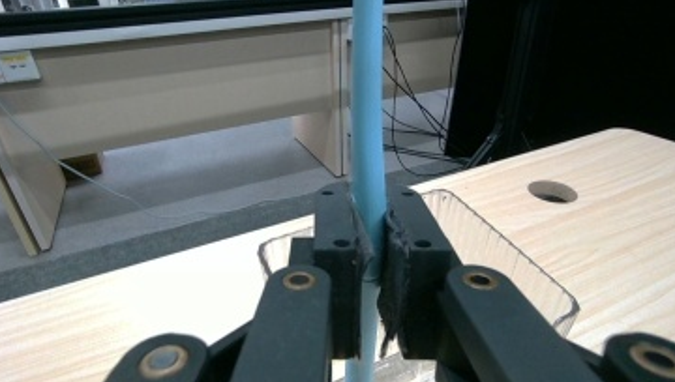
Query: Is the spot at 449,221 nearer to the camera than the spot at 589,10, or the other way round?
Result: spot at 449,221
Query: Is the light-blue toothbrush at pixel 368,103 nearer to the camera than the spot at 299,66, or the other way round?
Result: light-blue toothbrush at pixel 368,103
Query: Is the spot at 407,328 nearer to the camera than the spot at 272,117, or the other way round?
Result: spot at 407,328
Query: How far are the spot at 407,328 and the light-blue toothbrush at pixel 368,103 from each other, in millimetres? Just the number.
Result: 48
Query: Tell me the distance from the camera to the spot at 40,109. In millimetres, please. Just the number.
Result: 1261
Query: How much distance separates the camera from the spot at 162,81, in millimetres? Just the number.
Result: 1386
Query: Next, the distance between the spot at 40,109 and the spot at 299,66. In millimetres, please. Just the number.
Result: 877
